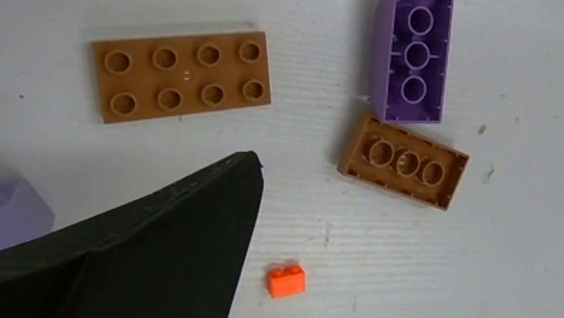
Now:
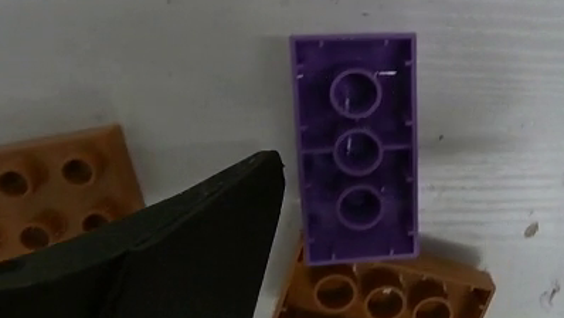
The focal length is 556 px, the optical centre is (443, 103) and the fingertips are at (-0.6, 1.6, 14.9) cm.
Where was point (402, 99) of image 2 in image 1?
[442, 27]
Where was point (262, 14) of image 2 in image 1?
out of view
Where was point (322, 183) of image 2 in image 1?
[397, 71]
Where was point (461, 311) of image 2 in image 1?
[448, 172]
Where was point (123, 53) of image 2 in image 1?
out of view
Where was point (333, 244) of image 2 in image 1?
[397, 111]
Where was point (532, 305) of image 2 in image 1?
[478, 180]
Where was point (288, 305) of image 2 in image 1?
[355, 159]
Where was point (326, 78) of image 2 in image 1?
[407, 9]
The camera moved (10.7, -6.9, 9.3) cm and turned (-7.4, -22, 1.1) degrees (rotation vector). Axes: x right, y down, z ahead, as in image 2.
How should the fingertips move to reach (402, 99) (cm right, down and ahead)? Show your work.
Match in image 1: (442, 27)
Lens distortion: small
Without the rotation = (442, 27) rotated by (7.4, 22, -1.1) degrees = (668, -60)
Parallax in x = 668 - 402 = 266 px
Pixels from centre = 668 - 443 = 225 px
Depth = (focal length * move right - pixels from centre * move ahead) / parallax = (556 * 10.7 - 225 * 9.3) / 266 = (5949.2 - 2092.5) / 266 = 3856.7 / 266 = 14.5 cm
Right of the camera = (x - centre x) * depth / focal length = (402 - 443) * 14.5 / 556 = -1.1 cm
Down from the camera = (y - centre y) * depth / focal length = (99 - 103) * 14.5 / 556 = -0.1 cm
From the fingertips = (right, down, depth) - fingertips = (-1.1, -0.1, 14.5) - (-0.6, 1.6, 14.9) = (-0.5, -1.7, -0.4) cm
Would closing now pinch that exact spot? maybe
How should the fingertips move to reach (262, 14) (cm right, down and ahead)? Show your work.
Match in image 1: out of view, so can't triangulate
Estimated depth: about 15.4 cm
Right of the camera = (x - centre x) * depth / focal length = (262 - 443) * 15.4 / 556 = -5.0 cm
Down from the camera = (y - centre y) * depth / focal length = (14 - 103) * 15.4 / 556 = -2.5 cm
From the fingertips = (right, down, depth) - fingertips = (-5.0, -2.5, 15.4) - (-0.6, 1.6, 14.9) = (-4.4, -4.1, 0.5) cm
Would closing now pinch that exact spot? no
